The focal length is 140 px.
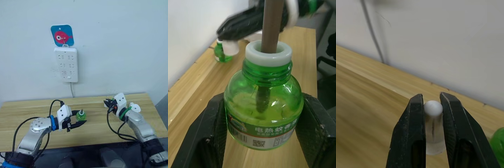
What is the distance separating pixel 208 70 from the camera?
338 millimetres

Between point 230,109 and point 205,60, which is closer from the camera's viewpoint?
point 230,109

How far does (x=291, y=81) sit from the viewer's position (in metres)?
0.071

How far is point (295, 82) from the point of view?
0.075m

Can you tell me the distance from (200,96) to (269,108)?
241mm

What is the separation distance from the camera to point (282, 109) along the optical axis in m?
0.066

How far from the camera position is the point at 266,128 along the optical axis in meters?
0.066

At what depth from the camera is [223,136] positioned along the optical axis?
7.3 centimetres

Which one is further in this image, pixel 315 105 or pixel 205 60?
pixel 205 60

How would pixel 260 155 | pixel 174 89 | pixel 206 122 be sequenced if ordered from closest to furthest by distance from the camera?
pixel 206 122, pixel 260 155, pixel 174 89

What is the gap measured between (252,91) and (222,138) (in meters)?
0.029

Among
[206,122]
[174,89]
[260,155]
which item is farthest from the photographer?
[174,89]

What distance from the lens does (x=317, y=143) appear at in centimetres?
6.3

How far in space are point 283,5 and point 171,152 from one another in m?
0.239

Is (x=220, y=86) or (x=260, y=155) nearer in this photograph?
(x=260, y=155)

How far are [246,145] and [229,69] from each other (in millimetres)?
278

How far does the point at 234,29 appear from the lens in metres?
0.175

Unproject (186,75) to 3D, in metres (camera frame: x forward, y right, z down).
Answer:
(0.328, -0.160, -0.021)

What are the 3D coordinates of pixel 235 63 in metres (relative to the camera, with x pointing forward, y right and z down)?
(0.355, -0.042, -0.052)

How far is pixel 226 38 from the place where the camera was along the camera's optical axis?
0.184 meters

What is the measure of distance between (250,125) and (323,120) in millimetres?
34

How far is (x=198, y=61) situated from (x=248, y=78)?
13.54 inches

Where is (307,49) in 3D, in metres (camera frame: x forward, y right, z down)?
(0.396, 0.159, -0.098)
